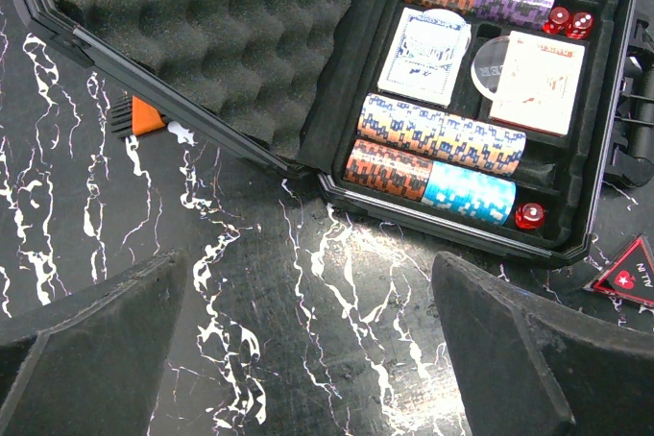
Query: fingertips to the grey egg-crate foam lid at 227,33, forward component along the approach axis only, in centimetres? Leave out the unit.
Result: 19.7
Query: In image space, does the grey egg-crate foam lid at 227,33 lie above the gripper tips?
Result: yes
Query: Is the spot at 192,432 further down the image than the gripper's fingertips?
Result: yes
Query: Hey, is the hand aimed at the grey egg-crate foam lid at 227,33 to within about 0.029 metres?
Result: no
